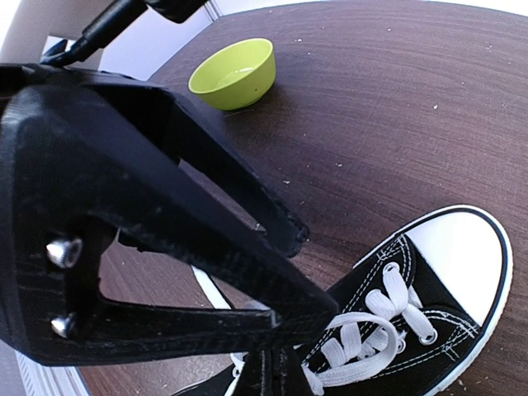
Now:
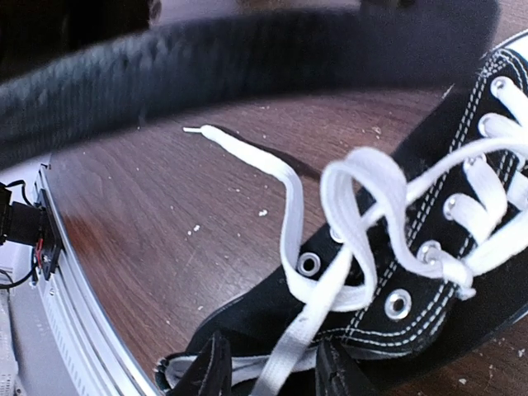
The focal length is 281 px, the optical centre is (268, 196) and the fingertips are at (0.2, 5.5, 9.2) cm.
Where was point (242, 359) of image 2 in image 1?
out of view
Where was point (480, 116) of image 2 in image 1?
[369, 290]
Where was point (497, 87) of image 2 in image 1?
[387, 270]
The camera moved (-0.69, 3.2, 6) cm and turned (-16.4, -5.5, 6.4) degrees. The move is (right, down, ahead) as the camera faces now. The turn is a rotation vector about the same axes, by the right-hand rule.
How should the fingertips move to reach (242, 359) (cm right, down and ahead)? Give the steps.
Match in image 1: out of view, so can't triangulate
Estimated depth ≈ 9.6 cm
Right of the camera ≈ -1.0 cm
Down from the camera ≈ 6.3 cm
From the fingertips = (right, down, depth) - fingertips = (-1.0, 6.3, 9.6) - (0.2, 5.5, 9.2) = (-1.2, 0.8, 0.4) cm
If I closed now, would that point be between the fingertips? yes
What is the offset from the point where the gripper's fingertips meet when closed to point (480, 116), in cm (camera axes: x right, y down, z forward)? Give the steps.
Match in image 1: (369, 290)
Lens distortion: too large to triangulate
Estimated depth ≈ 7.8 cm
Right of the camera ≈ 7.6 cm
Down from the camera ≈ -2.9 cm
From the fingertips = (right, down, depth) - fingertips = (7.6, -2.9, 7.8) - (0.2, 5.5, 9.2) = (7.4, -8.4, -1.4) cm
If I closed now, would that point be between the fingertips? no
